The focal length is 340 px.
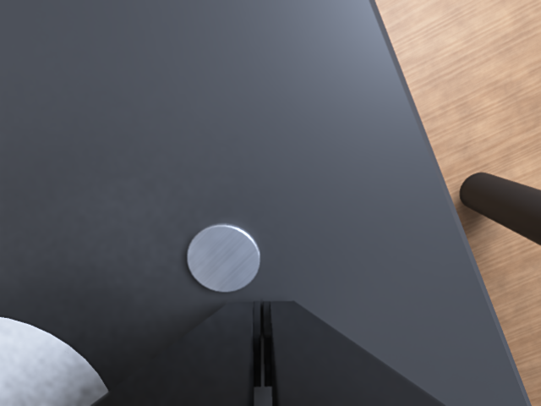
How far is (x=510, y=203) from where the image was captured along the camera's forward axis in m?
0.633

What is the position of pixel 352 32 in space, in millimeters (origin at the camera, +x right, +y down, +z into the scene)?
(20, -41, 81)

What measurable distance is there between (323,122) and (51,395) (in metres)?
0.104

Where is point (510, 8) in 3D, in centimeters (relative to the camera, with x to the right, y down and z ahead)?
(49.4, -40.0, 69.4)

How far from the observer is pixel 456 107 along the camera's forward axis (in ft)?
2.459

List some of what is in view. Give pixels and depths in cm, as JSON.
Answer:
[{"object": "coin", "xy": [223, 257], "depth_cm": 9.5}]

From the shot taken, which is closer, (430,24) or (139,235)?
(139,235)

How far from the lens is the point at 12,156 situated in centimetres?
9.0

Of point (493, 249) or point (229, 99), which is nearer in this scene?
point (229, 99)

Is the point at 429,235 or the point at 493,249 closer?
the point at 429,235

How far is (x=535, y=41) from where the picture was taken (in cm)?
71.1

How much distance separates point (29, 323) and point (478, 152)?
883mm

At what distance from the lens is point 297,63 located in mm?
83

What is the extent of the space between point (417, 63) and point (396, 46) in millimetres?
57

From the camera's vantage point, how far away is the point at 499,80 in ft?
2.405

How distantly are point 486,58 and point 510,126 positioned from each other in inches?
6.33

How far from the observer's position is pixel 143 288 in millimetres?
100

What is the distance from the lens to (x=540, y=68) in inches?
28.54
